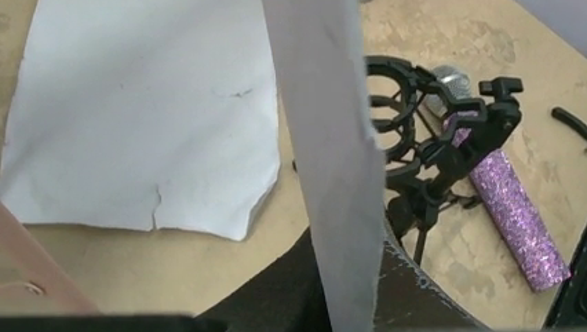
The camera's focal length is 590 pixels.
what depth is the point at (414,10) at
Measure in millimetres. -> 679 millimetres
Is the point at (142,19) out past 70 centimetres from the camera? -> No
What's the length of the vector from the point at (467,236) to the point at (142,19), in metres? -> 0.358 metres
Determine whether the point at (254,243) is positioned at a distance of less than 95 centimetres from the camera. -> Yes
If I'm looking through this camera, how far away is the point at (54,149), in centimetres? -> 47.1 centimetres
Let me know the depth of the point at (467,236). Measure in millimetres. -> 538 millimetres
